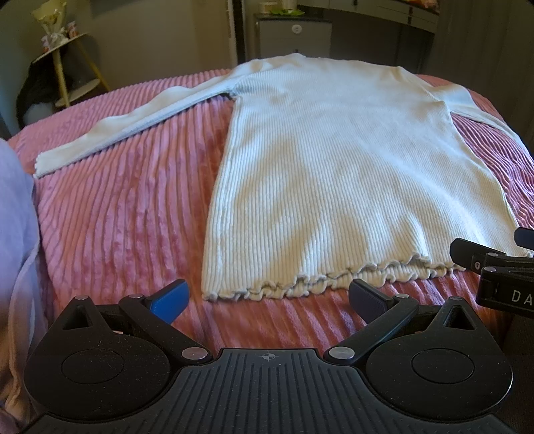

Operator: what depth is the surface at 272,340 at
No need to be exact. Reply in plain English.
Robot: The surface at 272,340 sits about 16 centimeters away.
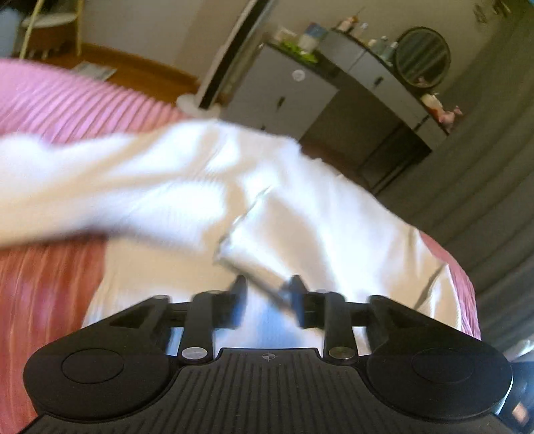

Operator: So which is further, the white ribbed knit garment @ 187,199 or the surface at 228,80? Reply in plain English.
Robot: The surface at 228,80, I'd say.
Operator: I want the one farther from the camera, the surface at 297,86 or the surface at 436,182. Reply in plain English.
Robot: Farther: the surface at 436,182
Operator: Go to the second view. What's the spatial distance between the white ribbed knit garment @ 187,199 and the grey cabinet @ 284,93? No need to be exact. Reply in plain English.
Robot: ~102 centimeters
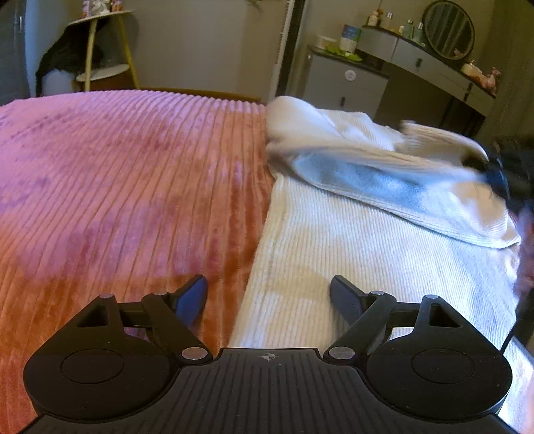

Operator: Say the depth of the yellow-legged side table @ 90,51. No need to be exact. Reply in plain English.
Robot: The depth is 93 centimeters.
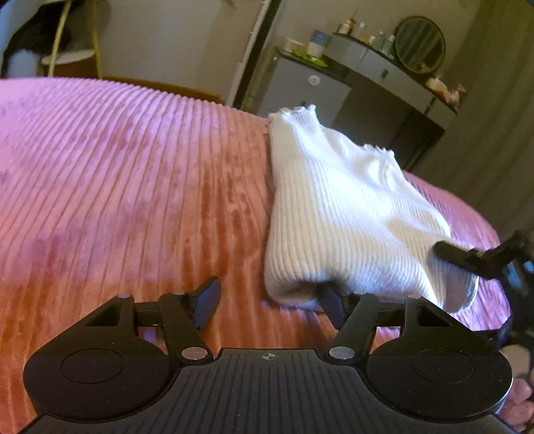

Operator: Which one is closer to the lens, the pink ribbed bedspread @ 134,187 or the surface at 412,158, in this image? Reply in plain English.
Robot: The pink ribbed bedspread @ 134,187 is closer to the camera.
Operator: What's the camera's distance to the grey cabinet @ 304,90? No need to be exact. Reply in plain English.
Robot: 109 centimeters.
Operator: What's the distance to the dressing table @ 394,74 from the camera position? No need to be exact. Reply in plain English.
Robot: I'd estimate 100 centimeters.
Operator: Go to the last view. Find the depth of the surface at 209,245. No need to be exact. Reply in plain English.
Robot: Around 16 centimeters.
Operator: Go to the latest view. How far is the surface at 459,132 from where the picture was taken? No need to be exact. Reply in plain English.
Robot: It's roughly 111 centimeters from the lens.
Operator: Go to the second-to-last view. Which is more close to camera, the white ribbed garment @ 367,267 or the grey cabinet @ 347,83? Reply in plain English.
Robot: The white ribbed garment is in front.
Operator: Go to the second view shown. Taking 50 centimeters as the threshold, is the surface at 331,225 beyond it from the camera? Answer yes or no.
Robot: no
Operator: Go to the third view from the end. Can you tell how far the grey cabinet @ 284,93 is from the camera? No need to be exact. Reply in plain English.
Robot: 101 centimeters or so.
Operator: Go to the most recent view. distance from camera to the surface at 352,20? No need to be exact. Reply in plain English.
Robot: Depth: 105 centimeters.
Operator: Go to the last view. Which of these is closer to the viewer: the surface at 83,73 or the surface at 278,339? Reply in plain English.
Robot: Pretty sure it's the surface at 278,339.
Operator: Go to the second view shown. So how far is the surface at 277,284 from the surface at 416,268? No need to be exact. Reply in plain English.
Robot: ~25 centimeters
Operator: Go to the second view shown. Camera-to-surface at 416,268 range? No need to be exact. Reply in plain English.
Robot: Somewhere near 30 centimeters.
